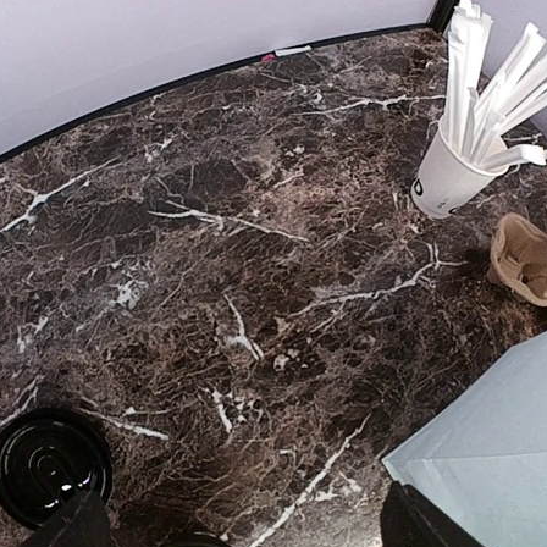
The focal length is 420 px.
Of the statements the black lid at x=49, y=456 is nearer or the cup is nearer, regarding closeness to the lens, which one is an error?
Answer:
The cup is nearer
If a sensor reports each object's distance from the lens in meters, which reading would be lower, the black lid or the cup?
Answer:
The black lid
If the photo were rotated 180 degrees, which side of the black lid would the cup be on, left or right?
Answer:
Left
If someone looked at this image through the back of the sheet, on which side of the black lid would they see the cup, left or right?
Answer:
Left
